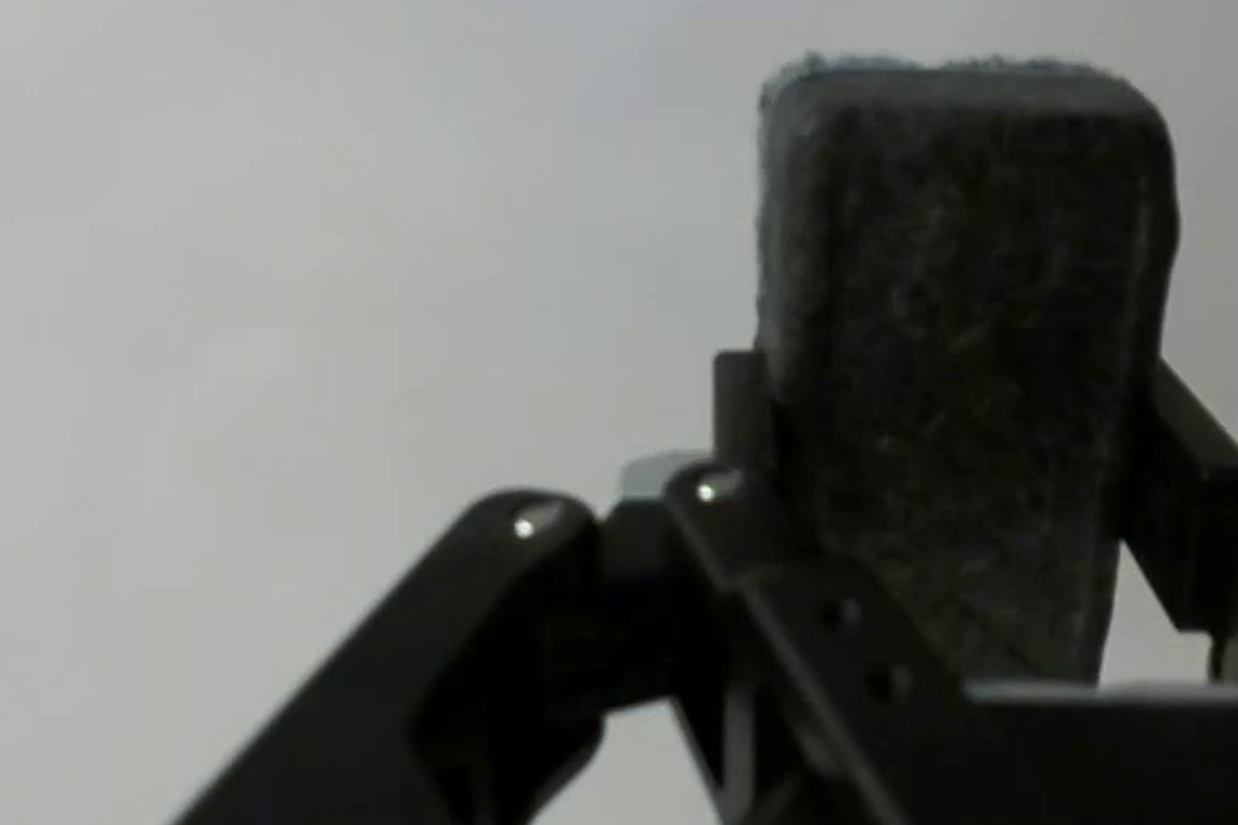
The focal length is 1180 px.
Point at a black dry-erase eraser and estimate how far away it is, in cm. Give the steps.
Position in the image: (967, 274)
Edge pixels: (762, 363), (1149, 374)
Size in the image = √((1149 − 762)² + (374 − 363)²) = 387 px
Physical size ≈ 4.8 cm
Distance from the camera = focal length × physical size ÷ size in the image = 1180 × 4.8 ÷ 387 = 14.6 cm
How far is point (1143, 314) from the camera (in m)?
0.143
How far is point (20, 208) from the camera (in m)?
0.314
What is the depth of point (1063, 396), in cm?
14.5
